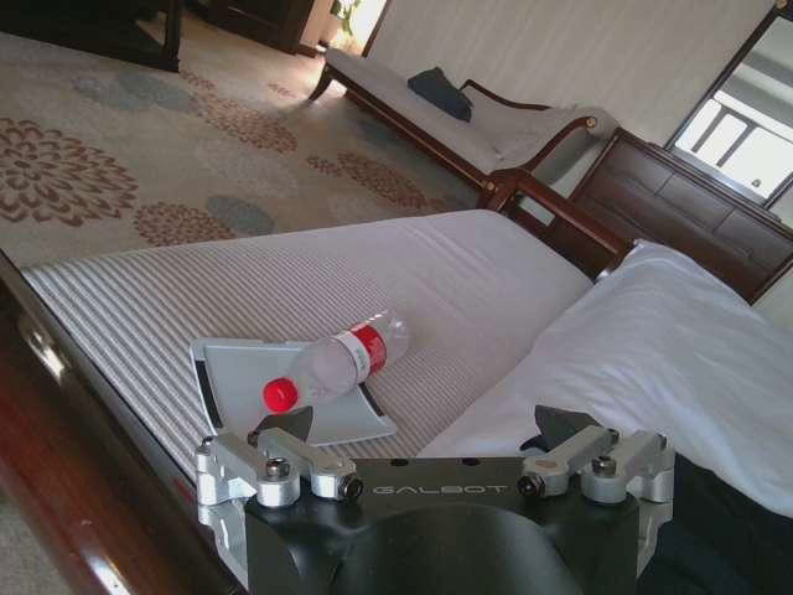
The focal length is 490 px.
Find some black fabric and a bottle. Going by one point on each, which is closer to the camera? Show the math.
Black fabric: at (430, 83), depth ~ 337.1 cm
Bottle: at (335, 365), depth ~ 50.5 cm
Comparison: 50.5 < 337.1
Answer: bottle
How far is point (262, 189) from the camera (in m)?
1.945
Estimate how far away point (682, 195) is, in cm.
268.8
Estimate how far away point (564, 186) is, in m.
3.307
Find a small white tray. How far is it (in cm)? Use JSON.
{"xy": [232, 368], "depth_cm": 49.9}
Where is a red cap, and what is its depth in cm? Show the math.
Pixel: (279, 393)
Opposite edges: (268, 407), (292, 382)
Span in pixels = sqrt((292 - 268)**2 + (407 - 382)**2) = 35 px
Real span ~ 3.2 cm
Depth = focal length * real span / span in pixels = 490 * 3.2 / 35 = 44.8 cm
